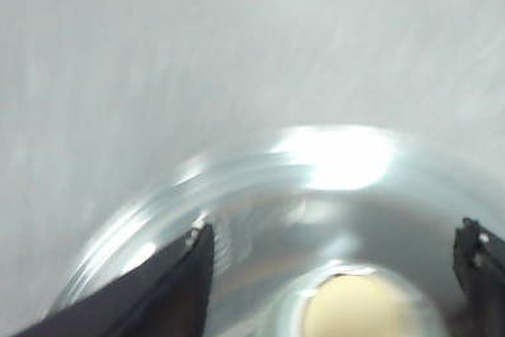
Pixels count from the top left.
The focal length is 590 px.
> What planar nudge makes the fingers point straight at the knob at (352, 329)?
Right by 0.5 cm, down by 5.2 cm.
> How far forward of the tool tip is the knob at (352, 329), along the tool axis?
3.3 cm.
